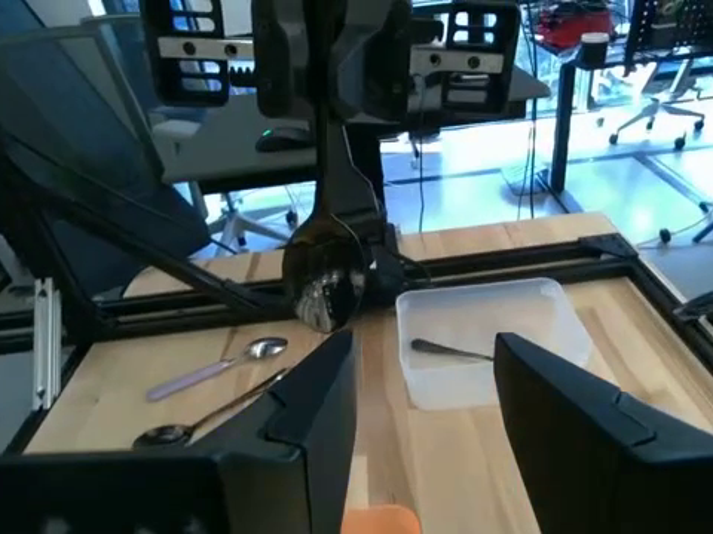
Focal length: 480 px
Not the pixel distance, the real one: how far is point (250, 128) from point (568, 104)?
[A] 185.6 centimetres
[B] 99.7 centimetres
A
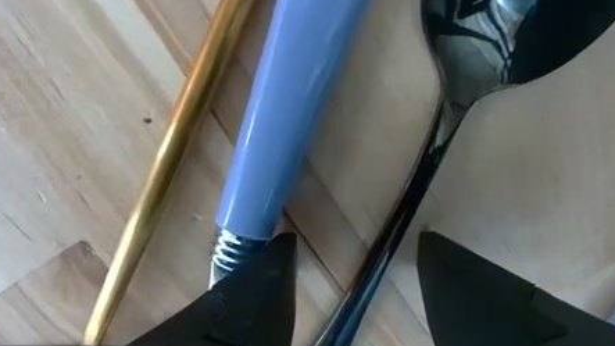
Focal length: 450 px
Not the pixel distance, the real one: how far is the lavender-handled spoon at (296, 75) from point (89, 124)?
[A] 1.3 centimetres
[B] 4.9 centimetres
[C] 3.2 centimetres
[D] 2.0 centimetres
B
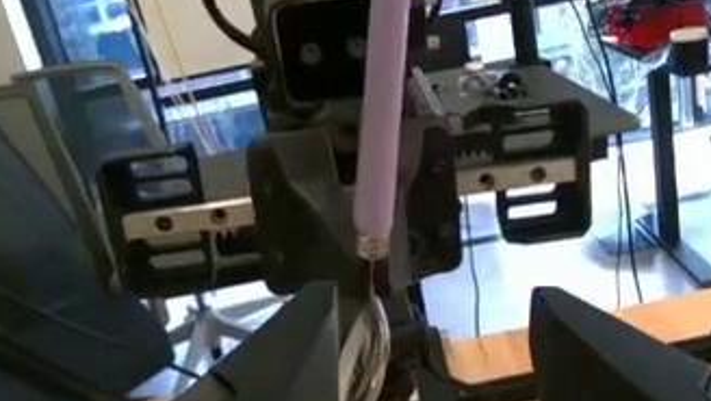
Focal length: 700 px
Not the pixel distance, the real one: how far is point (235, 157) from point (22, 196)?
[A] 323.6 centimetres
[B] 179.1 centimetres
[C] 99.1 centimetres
B
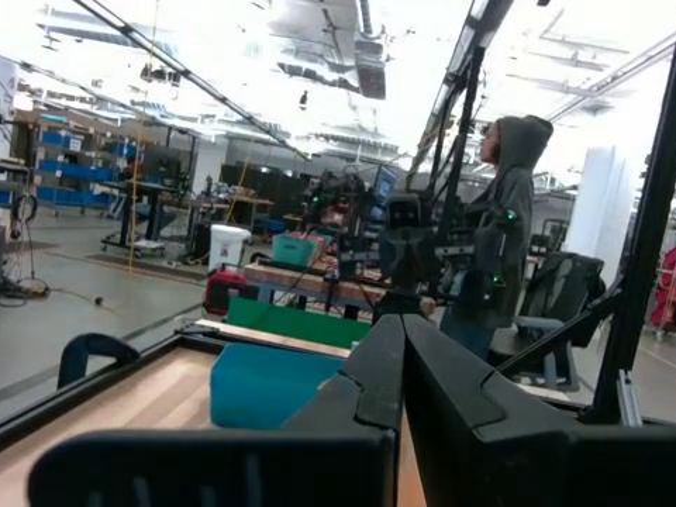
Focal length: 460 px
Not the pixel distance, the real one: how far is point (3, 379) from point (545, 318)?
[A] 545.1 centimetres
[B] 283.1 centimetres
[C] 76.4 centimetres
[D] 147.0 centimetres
B
